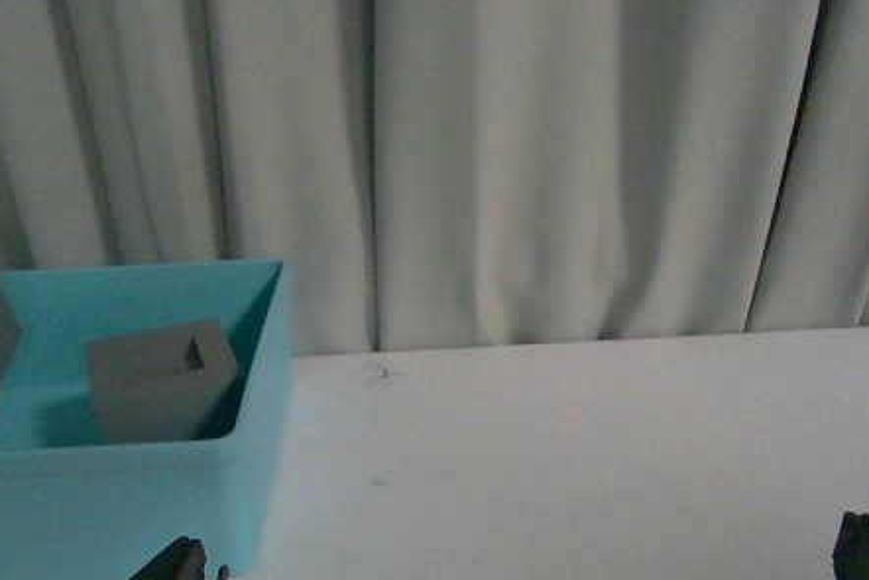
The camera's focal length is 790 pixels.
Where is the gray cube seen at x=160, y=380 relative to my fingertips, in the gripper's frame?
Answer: 6.7 inches left, 6.9 inches down and 13.1 inches forward
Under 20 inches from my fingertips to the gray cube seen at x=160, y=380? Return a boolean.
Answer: True
